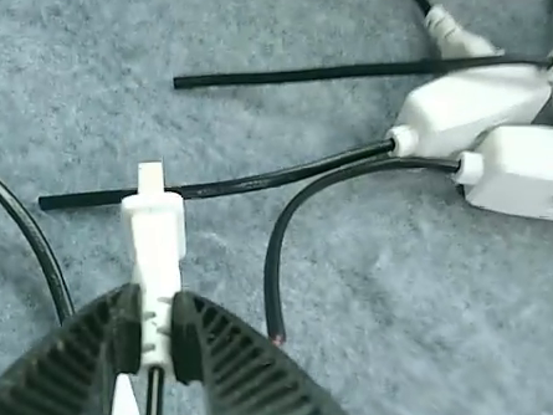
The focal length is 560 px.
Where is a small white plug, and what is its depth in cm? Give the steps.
Location: (548, 173)
Endpoints: (533, 218), (545, 126)
Size in pixels = √((545 - 533)² + (218 - 126)²) = 93 px
Physical size ≈ 3.4 cm
Distance = focal length × physical size / size in pixels = 560 × 3.4 / 93 = 20.5 cm
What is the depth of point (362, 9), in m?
0.257
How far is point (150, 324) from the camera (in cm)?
12.4
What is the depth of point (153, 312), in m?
0.126
